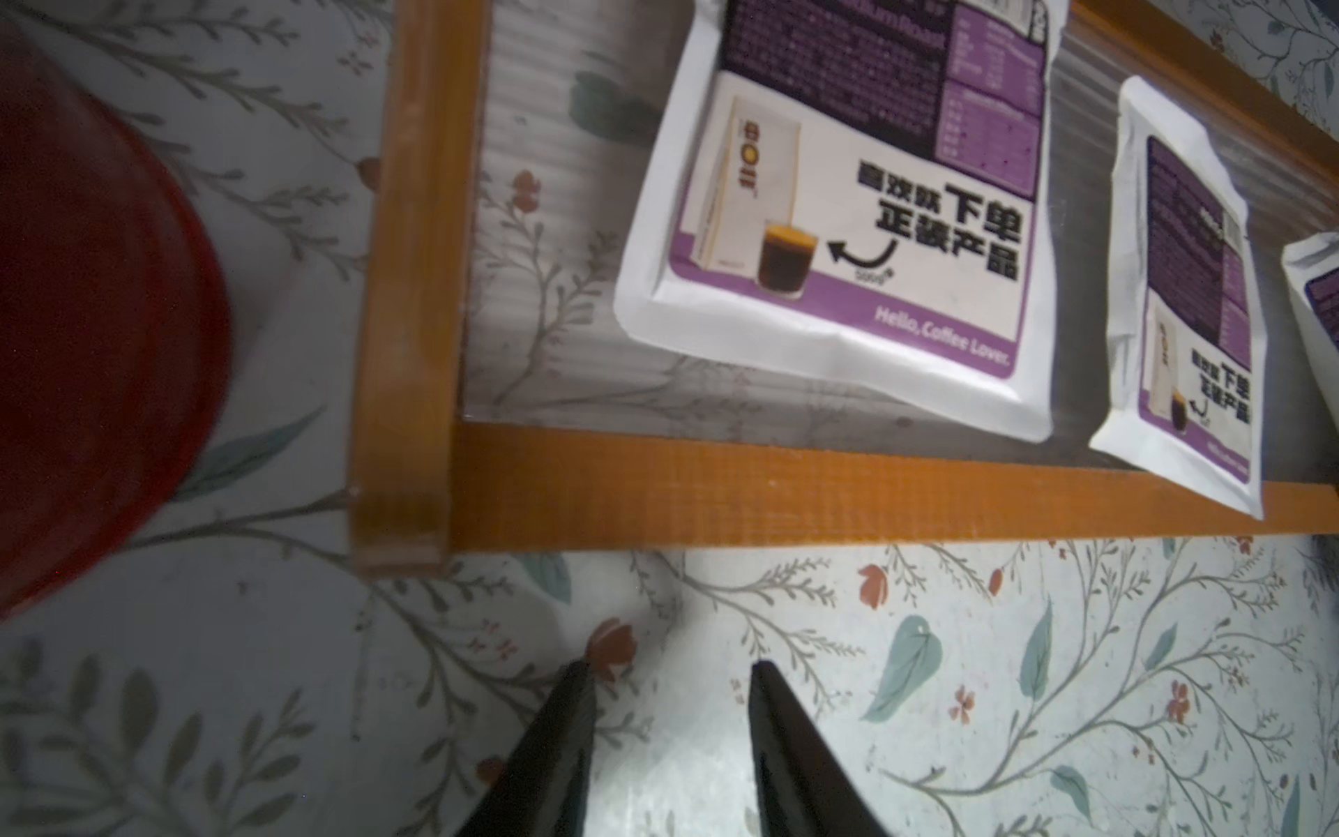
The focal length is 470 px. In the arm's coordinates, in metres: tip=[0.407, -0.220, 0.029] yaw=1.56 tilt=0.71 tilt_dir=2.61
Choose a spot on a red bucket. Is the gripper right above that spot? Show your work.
Red bucket: pixel (132, 423)
Where the gripper would land: (644, 660)
Offset right in the picture ~ -0.087 m
Offset up in the picture ~ 0.046 m
Picture right, in the arm's axes = (cos(yaw), sin(yaw)) = (cos(1.56), sin(1.56)) = (0.011, 1.000)
Picture up, in the arm's axes = (-sin(yaw), cos(yaw)) = (-1.000, 0.011)
Move = offset right * picture right + offset up * picture up = -0.087 * (0.011, 1.000) + 0.046 * (-1.000, 0.011) = (-0.047, -0.086) m
New position = tip + move = (0.407, -0.220) + (-0.047, -0.086) = (0.360, -0.306) m
Distance to move = sqrt((-0.047)**2 + (-0.086)**2) = 0.098 m
Lined up (within 0.02 m)? 0.098 >= 0.02, so no
